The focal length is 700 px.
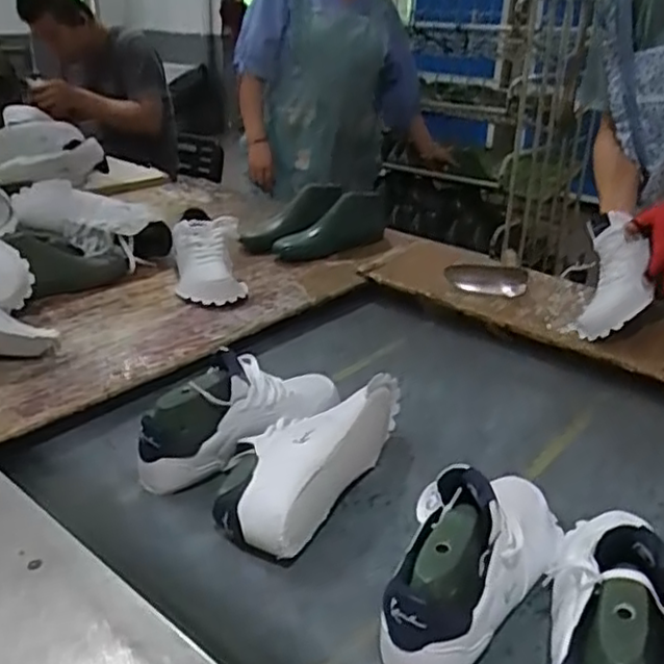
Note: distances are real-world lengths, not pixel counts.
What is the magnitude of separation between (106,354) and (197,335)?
0.139 metres

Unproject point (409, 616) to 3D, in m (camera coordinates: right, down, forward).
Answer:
(0.061, 0.225, 0.554)

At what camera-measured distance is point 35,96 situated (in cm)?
220.3

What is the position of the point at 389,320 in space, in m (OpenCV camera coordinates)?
(0.099, -0.020, 1.196)

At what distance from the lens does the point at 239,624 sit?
62.2 centimetres

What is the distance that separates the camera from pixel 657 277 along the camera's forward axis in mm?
1057

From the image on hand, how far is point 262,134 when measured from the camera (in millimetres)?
2057

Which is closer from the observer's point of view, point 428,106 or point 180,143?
point 428,106

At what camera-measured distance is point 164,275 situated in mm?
1285

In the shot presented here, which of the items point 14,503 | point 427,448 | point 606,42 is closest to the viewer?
point 14,503

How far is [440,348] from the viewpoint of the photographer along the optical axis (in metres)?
1.113

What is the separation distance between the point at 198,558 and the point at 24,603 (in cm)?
16.1

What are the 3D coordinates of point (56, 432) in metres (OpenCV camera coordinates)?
(-0.341, 0.124, 0.867)

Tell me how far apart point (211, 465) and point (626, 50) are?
994 millimetres

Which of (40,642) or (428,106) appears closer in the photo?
(40,642)

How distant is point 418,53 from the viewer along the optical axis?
2.257m

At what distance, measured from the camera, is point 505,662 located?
1.989 ft

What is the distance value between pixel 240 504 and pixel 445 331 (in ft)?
1.850

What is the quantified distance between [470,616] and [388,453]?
0.319 meters

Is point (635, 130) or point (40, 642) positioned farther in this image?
point (635, 130)

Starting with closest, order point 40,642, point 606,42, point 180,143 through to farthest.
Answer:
point 40,642 → point 606,42 → point 180,143

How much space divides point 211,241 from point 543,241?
59.75 inches

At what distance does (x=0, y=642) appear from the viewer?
57.5 centimetres
